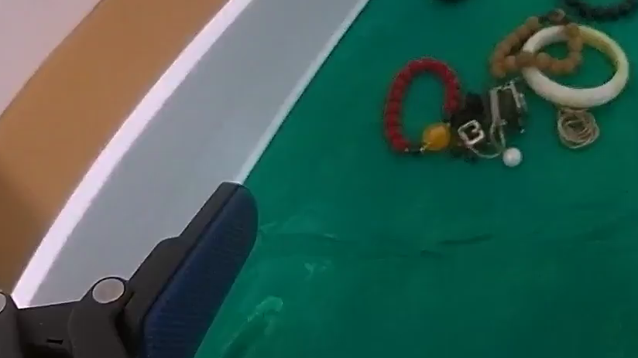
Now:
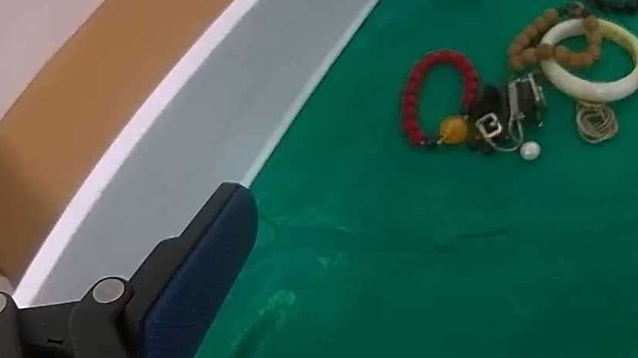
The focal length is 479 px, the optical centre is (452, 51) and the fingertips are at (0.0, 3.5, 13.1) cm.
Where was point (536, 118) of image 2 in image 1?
[517, 124]
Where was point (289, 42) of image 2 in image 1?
[274, 52]
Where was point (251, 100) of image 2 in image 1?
[237, 109]
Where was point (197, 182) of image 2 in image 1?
[186, 190]
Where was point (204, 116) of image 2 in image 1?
[192, 125]
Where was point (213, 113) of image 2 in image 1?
[200, 122]
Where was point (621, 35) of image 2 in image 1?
[602, 41]
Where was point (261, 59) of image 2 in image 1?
[247, 69]
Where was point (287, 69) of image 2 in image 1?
[273, 79]
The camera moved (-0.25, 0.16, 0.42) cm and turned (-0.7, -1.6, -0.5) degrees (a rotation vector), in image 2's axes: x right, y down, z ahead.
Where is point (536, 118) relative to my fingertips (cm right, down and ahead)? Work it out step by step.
In image 1: (517, 124)
Lens distortion: small
Without the rotation = (517, 124) rotated by (0.7, 1.6, 0.5) degrees = (530, 119)
Disparity in x = 530 - 536 = -6 px, too small to triangulate
Estimated depth: about 29.0 cm
Right of the camera = (x - centre x) * depth / focal length = (536 - 452) * 29.0 / 479 = 5.1 cm
Down from the camera = (y - centre y) * depth / focal length = (118 - 51) * 29.0 / 479 = 4.1 cm
From the fingertips = (right, down, depth) - fingertips = (5.1, 4.1, 29.0) - (0.0, 3.5, 13.1) = (5.1, 0.6, 15.9) cm
Between the fingers? no
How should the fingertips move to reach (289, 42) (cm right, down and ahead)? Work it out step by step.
In image 1: (274, 52)
Lens distortion: small
Without the rotation = (274, 52) rotated by (0.7, 1.6, 0.5) degrees = (289, 45)
Disparity in y = 45 - 42 = 3 px, too small to triangulate
Estimated depth: about 28.2 cm
Right of the camera: about -10.0 cm
Down from the camera: about -0.5 cm
From the fingertips = (right, down, depth) - fingertips = (-10.0, -0.5, 28.2) - (0.0, 3.5, 13.1) = (-10.0, -4.0, 15.1) cm
Between the fingers? no
